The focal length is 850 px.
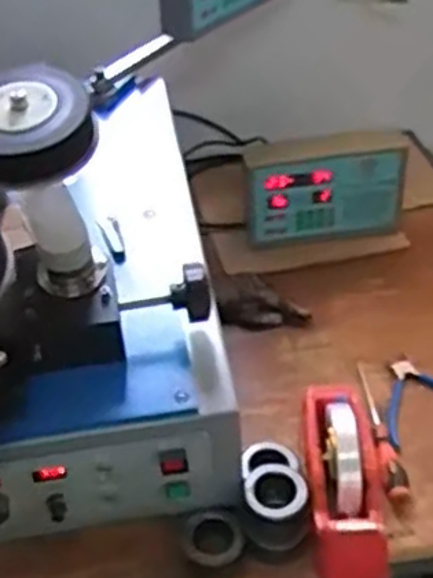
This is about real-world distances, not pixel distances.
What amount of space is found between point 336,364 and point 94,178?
15.48 inches

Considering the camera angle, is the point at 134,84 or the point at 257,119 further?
the point at 257,119

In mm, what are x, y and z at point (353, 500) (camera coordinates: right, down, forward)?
(140, 216, 884)

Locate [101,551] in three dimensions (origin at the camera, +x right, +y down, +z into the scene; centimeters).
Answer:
(-12.8, 29.1, 93.8)

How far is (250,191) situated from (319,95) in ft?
1.006

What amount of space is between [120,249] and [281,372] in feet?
0.926

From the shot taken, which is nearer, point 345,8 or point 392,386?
point 392,386

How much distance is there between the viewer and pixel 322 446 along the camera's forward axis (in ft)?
3.026

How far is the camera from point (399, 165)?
123.5 cm

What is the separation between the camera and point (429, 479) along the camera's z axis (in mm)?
987

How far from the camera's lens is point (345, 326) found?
1.161 metres

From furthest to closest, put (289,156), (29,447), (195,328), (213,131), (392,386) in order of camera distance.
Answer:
1. (213,131)
2. (289,156)
3. (392,386)
4. (195,328)
5. (29,447)

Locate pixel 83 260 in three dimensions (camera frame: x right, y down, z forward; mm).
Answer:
(-130, -28, 826)

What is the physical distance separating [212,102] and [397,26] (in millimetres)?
318

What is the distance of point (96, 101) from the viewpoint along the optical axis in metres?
1.153

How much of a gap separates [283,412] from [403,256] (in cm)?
34.6

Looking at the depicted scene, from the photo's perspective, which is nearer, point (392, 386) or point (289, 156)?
point (392, 386)

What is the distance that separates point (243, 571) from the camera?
89.9cm

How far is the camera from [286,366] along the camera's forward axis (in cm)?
111.4

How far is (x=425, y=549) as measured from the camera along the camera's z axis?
3.053ft

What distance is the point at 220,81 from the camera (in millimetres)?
1403

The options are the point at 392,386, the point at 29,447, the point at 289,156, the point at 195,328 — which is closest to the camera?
the point at 29,447

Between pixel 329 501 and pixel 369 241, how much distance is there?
0.498 metres
